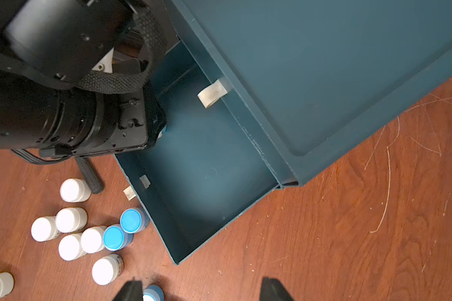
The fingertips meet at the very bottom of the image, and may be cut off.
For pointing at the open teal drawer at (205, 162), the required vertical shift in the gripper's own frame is down.
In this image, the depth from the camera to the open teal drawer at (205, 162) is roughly 33.6 centimetres.
